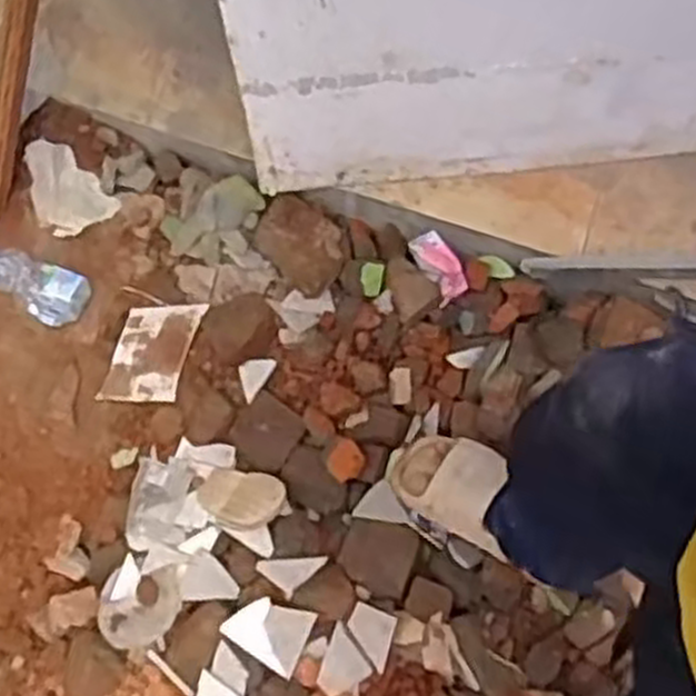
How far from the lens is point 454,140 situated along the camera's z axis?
4.754ft

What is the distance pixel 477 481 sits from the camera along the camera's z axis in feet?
4.44

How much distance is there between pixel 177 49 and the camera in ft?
5.38

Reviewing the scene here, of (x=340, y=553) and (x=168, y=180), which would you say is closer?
(x=340, y=553)

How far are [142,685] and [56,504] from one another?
294mm

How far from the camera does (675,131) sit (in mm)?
1466

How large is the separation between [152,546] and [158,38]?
2.990 feet

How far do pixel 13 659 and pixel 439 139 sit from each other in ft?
3.32

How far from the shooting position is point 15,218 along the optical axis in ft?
5.24

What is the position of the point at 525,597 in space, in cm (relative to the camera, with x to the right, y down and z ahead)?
(26.0, 35.1, 140.6)

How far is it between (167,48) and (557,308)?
87.5 cm

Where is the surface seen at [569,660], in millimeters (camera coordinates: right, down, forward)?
(312, 424, 1367)

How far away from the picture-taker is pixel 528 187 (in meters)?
1.50

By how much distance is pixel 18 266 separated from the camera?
1531 millimetres

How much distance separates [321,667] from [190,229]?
2.349 ft

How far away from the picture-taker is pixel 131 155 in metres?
1.63

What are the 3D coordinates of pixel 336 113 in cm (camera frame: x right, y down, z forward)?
(-1.9, -37.2, 137.4)

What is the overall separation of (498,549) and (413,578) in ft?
0.44

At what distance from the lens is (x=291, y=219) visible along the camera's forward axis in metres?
1.57
